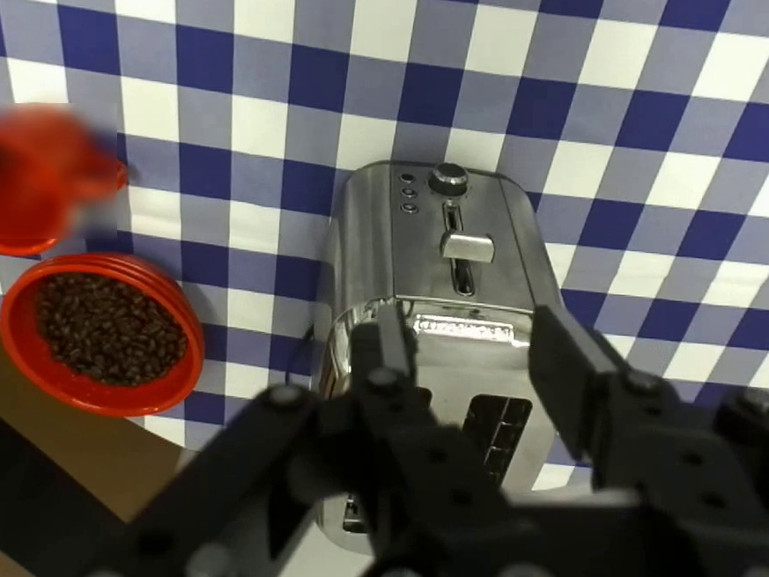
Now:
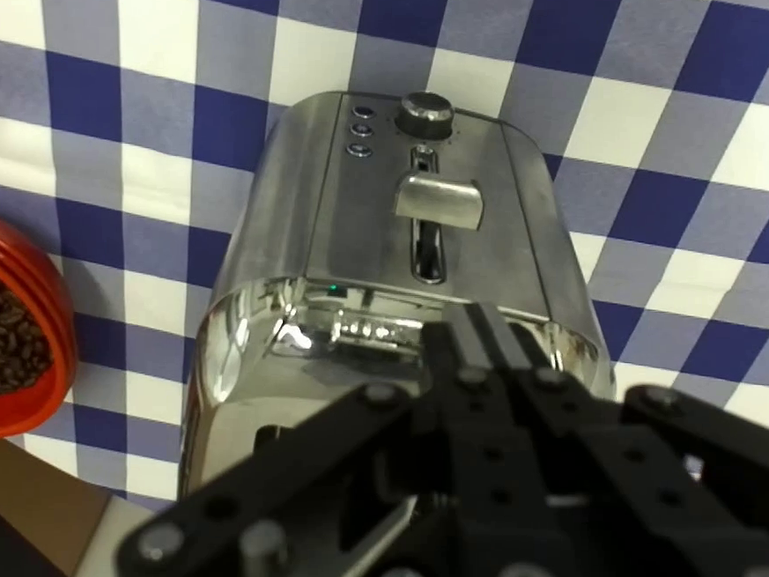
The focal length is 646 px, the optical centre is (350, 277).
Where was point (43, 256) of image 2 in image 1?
[174, 282]
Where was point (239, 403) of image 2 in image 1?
hidden
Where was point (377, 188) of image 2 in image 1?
[424, 234]
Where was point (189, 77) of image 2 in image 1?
[280, 154]
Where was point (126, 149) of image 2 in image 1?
[233, 204]
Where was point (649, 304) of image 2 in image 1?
[610, 290]
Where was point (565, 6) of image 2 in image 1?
[537, 97]
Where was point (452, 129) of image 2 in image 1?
[466, 187]
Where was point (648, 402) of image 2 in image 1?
on the gripper
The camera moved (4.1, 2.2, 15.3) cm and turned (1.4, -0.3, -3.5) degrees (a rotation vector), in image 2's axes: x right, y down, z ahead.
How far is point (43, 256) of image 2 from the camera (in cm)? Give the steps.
Match in image 1: (174, 282)
Lens distortion: small
Corrected for the turn = (174, 282) rotated by (-1.4, 0.3, 3.5) degrees = (177, 287)
Shift in x = 177 - 43 = 134 px
Pixels from centre = 177 - 350 = -173 px
Depth = (focal length · move right - pixels from centre · move ahead) / shift = (646 · 4.1 - (-173) · 15.3) / 134 = (2648.6 - (-2646.9)) / 134 = 5295.5 / 134 = 39.5 cm
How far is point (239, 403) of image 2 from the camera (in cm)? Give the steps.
Match in image 1: hidden, so can't triangulate
Depth by eye ≈ 21.1 cm
